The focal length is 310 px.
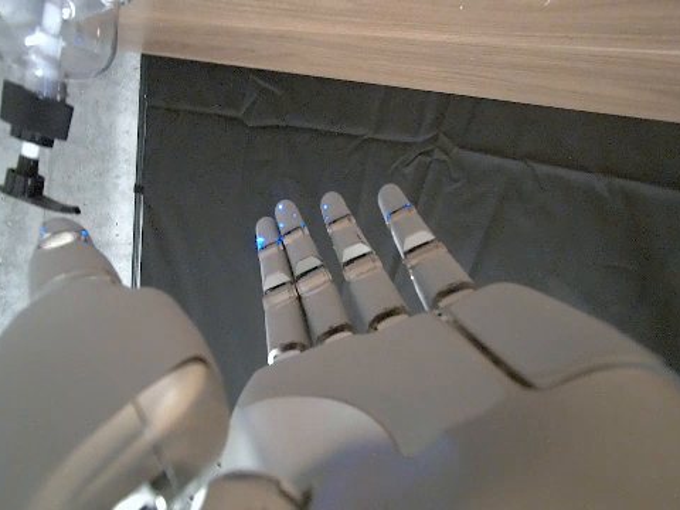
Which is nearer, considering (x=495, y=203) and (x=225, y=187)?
(x=495, y=203)

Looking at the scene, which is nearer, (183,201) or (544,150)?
(544,150)

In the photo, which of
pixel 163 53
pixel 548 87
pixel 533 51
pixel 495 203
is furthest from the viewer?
pixel 163 53

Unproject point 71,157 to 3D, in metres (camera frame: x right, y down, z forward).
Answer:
(-0.660, -0.220, 0.693)

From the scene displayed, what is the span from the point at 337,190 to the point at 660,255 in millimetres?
421

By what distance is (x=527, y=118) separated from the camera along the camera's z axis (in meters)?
0.473

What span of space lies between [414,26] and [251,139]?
1.313ft

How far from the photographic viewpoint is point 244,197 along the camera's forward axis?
26.33 inches

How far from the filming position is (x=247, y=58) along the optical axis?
1.928 feet

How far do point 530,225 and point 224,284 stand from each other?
587 millimetres

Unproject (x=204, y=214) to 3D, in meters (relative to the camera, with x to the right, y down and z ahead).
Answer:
(-0.328, -0.089, 0.722)

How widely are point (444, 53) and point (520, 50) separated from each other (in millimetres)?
77

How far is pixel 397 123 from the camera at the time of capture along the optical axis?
533 mm

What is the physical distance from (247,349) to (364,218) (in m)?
0.384

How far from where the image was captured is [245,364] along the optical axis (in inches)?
27.54

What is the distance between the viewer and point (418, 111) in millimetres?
521

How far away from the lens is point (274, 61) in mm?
560

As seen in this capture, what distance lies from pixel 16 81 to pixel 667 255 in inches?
25.01

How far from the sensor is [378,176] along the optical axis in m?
0.548

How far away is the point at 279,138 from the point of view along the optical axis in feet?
2.044

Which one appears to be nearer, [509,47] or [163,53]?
[509,47]

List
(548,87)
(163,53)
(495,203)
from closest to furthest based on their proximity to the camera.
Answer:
(548,87) < (495,203) < (163,53)

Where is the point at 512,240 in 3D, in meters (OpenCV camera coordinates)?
(0.236, -0.018, 0.485)
